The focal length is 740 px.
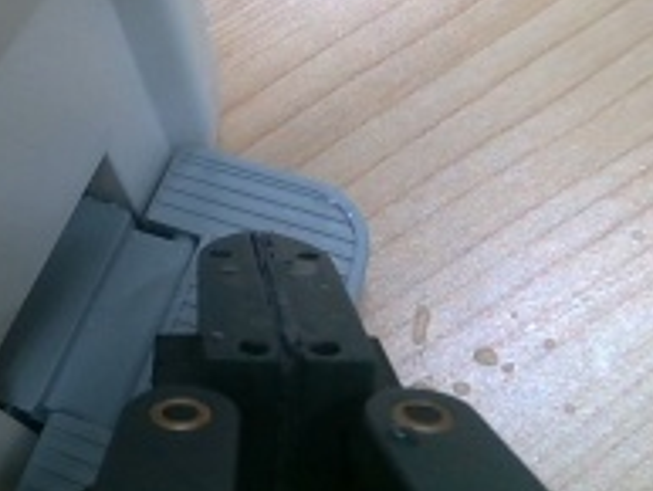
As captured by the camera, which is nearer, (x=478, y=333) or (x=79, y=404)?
(x=79, y=404)

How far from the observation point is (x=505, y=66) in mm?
155

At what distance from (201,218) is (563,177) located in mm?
66

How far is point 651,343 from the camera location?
0.125 meters

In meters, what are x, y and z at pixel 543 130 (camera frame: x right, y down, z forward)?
(0.039, -0.021, 0.146)

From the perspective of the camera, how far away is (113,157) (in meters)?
0.113

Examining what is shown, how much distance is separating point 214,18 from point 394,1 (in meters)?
0.040

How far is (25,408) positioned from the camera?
0.293ft

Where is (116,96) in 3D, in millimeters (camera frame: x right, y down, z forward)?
(-32, -23, 109)

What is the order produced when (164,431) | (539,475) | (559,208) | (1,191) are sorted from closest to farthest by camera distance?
(164,431)
(1,191)
(539,475)
(559,208)

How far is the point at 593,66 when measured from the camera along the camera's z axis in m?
0.153

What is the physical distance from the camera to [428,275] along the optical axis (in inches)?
5.24

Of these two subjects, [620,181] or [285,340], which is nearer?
[285,340]

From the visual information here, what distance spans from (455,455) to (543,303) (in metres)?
0.066

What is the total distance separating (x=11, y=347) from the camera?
3.82 inches

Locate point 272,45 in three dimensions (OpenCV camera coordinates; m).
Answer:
(-0.012, -0.044, 0.164)

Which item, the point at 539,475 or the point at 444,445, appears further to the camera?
the point at 539,475

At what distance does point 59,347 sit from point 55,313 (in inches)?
0.47

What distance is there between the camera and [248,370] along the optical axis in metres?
0.077

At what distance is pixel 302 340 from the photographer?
8.2 cm

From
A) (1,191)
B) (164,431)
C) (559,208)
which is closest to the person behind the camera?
(164,431)

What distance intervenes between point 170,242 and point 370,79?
0.062 meters

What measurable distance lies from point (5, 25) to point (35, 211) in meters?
0.028
